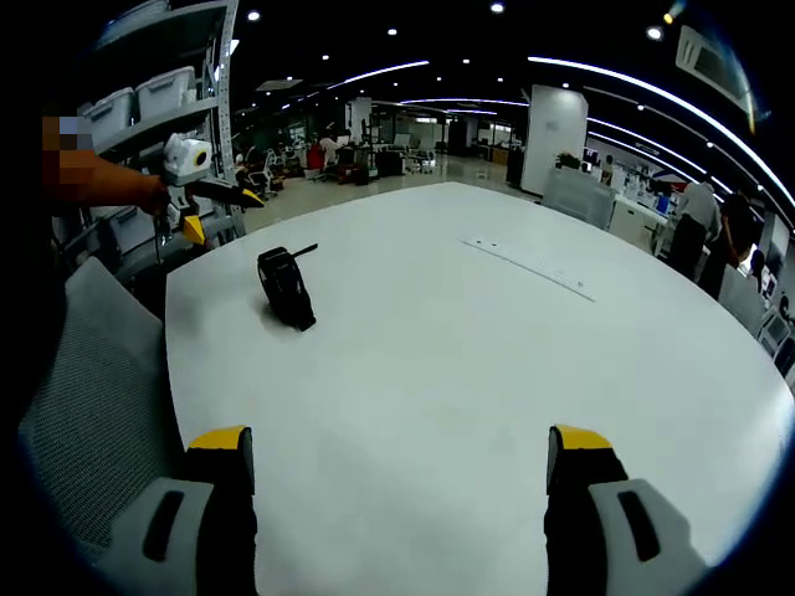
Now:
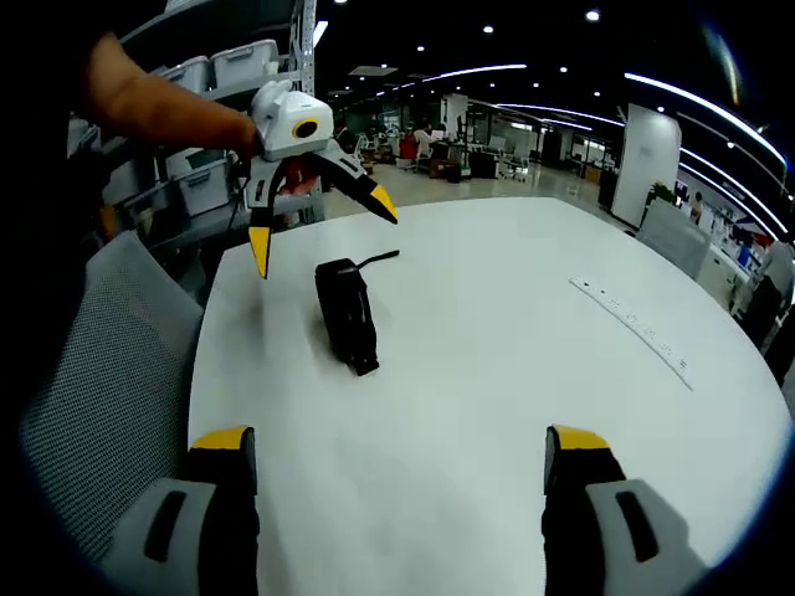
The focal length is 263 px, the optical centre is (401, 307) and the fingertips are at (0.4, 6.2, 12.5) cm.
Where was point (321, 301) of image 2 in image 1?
[264, 285]
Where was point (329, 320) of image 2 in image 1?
[274, 296]
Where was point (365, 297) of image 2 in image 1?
[299, 275]
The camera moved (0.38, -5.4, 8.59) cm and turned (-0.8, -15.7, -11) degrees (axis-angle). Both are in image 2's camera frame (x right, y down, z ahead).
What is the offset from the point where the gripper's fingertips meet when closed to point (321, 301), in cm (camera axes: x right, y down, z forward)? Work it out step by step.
Match in image 1: (264, 285)
Lens distortion: too large to triangulate
Depth: about 26.5 cm
Right of the camera: about -8.4 cm
Down from the camera: about -0.6 cm
From the fingertips = (right, down, depth) - fingertips = (-8.4, -0.6, 26.5) - (0.4, 6.2, 12.5) = (-8.8, -6.8, 14.0) cm
Would closing now pinch that exact spot? no
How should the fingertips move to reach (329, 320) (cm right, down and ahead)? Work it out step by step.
Match in image 1: (274, 296)
Lens distortion: too large to triangulate
Depth: about 25.7 cm
Right of the camera: about -7.2 cm
Down from the camera: about 1.4 cm
From the fingertips = (right, down, depth) - fingertips = (-7.2, 1.4, 25.7) - (0.4, 6.2, 12.5) = (-7.6, -4.8, 13.2) cm
Would closing now pinch that exact spot? no
